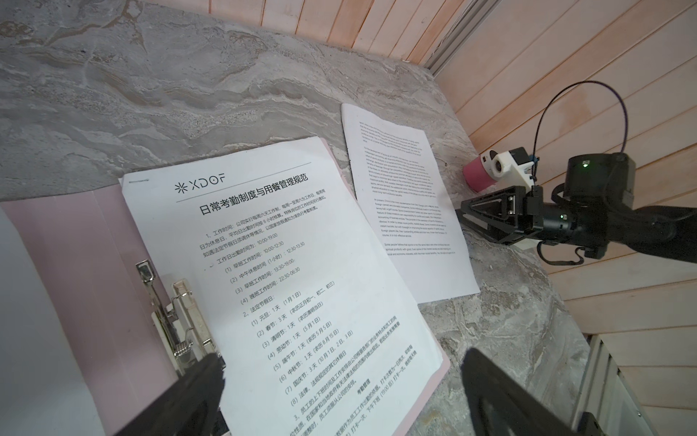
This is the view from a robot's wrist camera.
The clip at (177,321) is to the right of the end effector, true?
No.
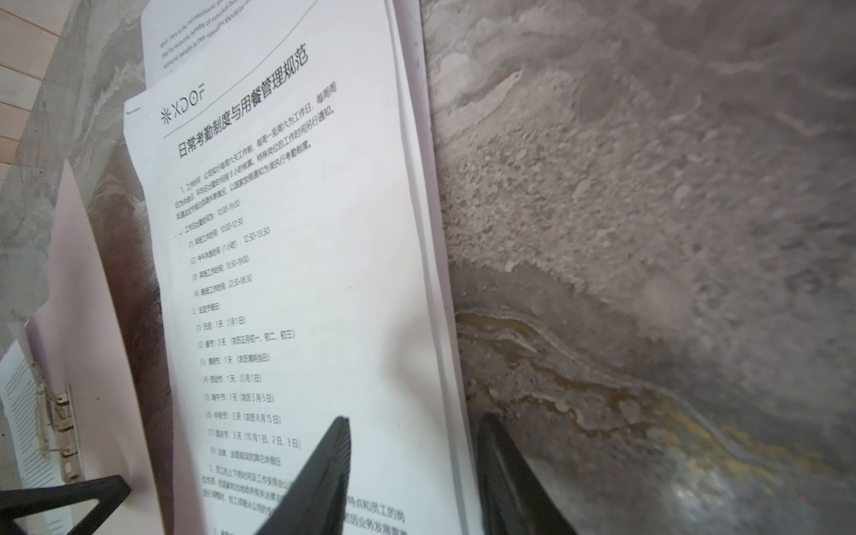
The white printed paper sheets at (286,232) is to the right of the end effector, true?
No.
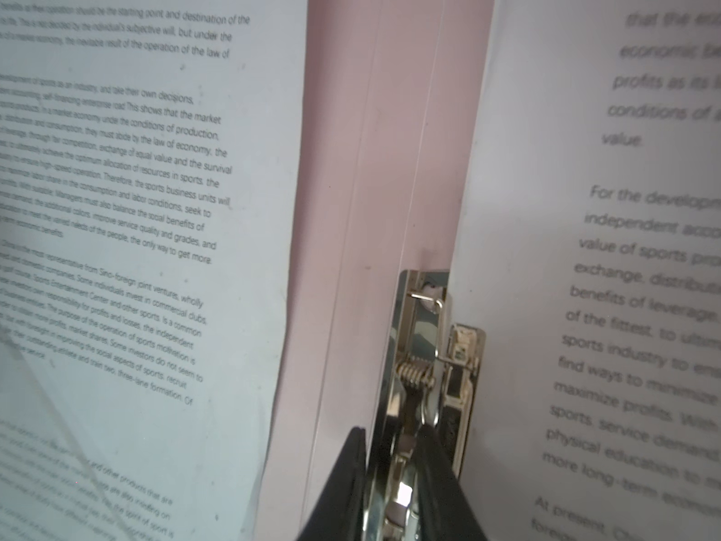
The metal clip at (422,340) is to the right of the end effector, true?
Yes.
